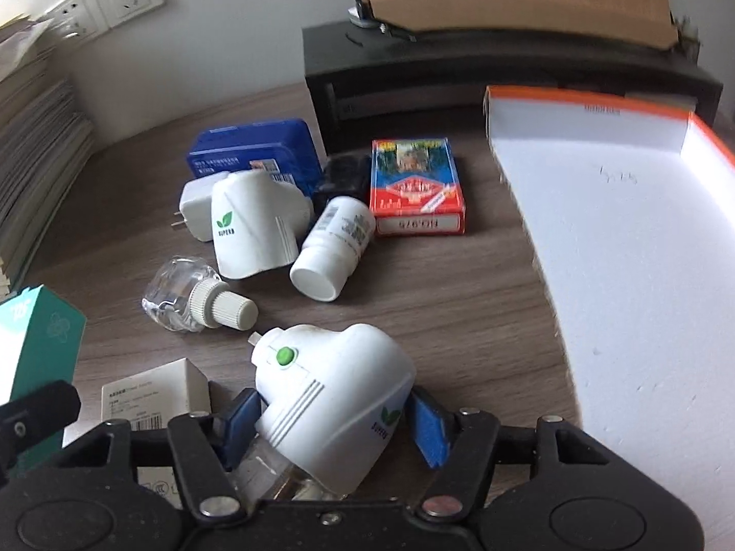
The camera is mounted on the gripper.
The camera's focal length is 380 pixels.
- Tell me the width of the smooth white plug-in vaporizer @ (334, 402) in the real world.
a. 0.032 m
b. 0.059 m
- b
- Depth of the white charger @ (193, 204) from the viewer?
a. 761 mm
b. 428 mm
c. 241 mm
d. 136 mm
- c
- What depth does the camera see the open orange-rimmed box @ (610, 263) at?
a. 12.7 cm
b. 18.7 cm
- b
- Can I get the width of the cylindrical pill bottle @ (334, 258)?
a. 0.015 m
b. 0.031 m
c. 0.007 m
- b
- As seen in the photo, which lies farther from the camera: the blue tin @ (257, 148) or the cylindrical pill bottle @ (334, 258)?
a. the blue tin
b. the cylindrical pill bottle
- a
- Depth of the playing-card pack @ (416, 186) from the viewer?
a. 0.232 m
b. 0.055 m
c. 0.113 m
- a
